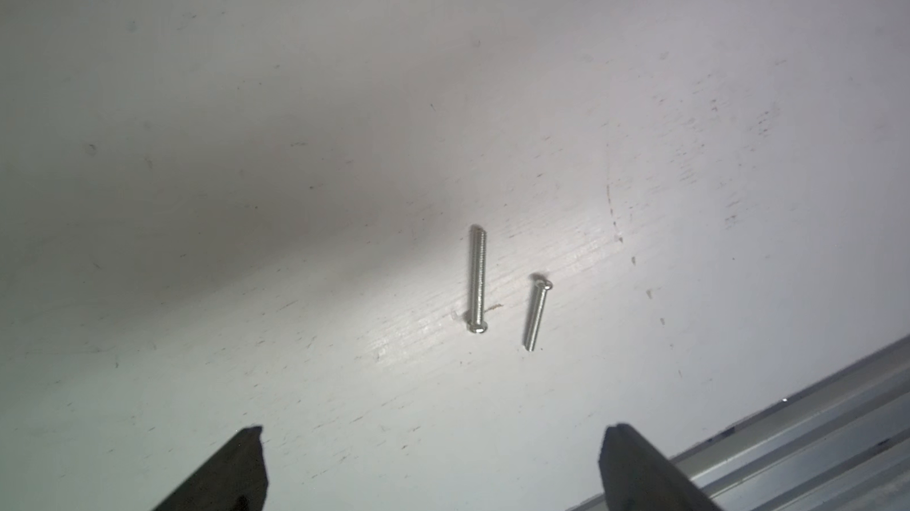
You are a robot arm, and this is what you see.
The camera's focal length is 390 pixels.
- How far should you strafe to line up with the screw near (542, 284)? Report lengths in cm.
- Estimate: 4.7 centimetres right.
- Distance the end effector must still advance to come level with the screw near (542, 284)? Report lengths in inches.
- The screw near (542, 284): 3.2 inches.
